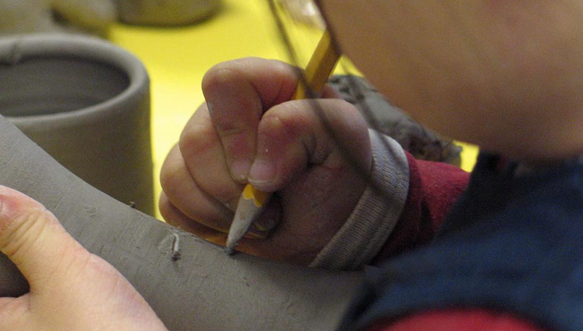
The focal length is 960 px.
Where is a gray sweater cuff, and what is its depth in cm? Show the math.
Pixel: (371, 209)
Opposite edges: (342, 269), (400, 146)
Size in pixels = sqrt((400 - 342)^2 + (269 - 146)^2) = 136 px
Physical size ≈ 5.1 cm
Depth = focal length * physical size / size in pixels = 960 * 5.1 / 136 = 36.0 cm
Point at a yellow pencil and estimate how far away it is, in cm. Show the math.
Pixel: (259, 197)
Opposite edges: (228, 251), (329, 34)
Size in pixels = sqrt((329 - 228)^2 + (251 - 34)^2) = 239 px
Physical size ≈ 8.4 cm
Depth = focal length * physical size / size in pixels = 960 * 8.4 / 239 = 33.7 cm
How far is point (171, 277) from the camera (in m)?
0.33
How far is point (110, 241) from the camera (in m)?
0.33
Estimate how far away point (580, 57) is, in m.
0.24
